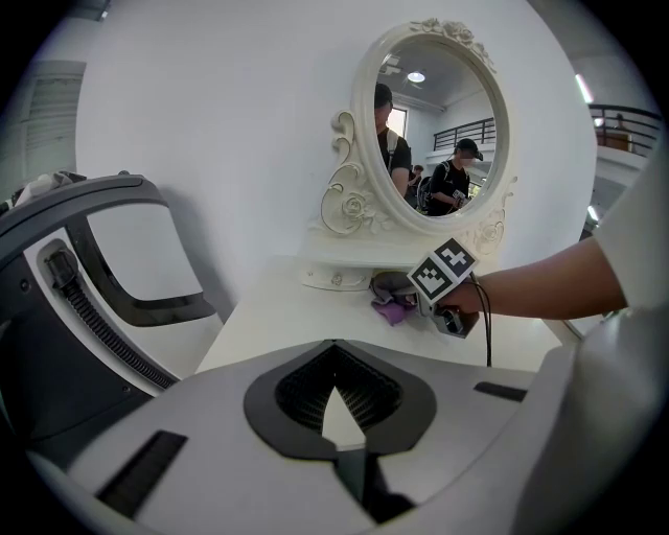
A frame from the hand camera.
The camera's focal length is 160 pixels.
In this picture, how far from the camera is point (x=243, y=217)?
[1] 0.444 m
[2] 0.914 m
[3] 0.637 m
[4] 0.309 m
1
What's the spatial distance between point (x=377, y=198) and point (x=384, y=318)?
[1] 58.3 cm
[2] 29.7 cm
2
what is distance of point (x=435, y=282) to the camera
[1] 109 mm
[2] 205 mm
2
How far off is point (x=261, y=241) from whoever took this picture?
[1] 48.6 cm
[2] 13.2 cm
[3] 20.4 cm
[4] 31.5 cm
1
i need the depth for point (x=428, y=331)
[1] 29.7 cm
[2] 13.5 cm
1
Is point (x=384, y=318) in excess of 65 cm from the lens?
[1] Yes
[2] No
2
